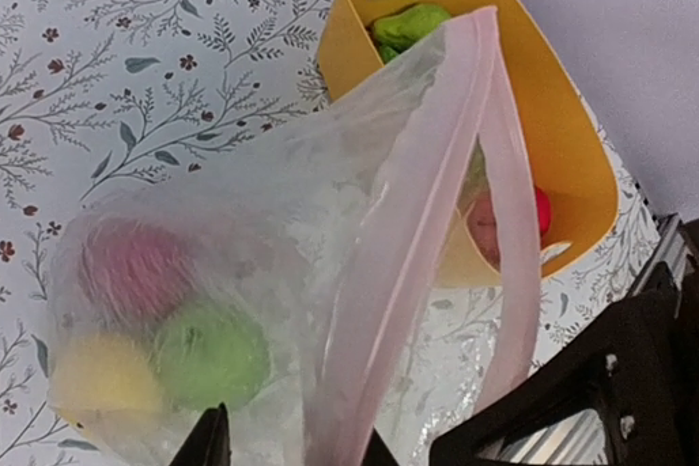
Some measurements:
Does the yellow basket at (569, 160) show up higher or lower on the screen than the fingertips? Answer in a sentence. The yellow basket at (569, 160) is higher in the 2D image.
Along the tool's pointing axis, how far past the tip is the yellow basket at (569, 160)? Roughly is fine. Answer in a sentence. The axial distance from the jaws to the yellow basket is 32 cm.
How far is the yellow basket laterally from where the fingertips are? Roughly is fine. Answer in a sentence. To line the gripper up with the yellow basket, it needs to move 29 cm right.
